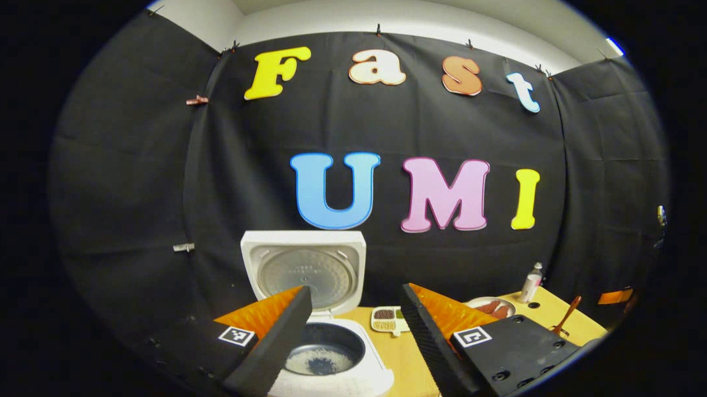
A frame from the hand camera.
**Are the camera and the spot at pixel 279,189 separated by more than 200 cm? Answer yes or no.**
no

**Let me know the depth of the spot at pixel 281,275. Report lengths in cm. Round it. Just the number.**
38

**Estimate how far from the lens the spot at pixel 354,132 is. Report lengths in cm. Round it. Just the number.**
73

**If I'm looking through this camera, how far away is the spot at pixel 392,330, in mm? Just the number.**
529

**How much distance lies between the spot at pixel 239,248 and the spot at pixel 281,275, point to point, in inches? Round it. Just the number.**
21

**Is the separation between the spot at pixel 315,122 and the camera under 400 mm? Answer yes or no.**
no

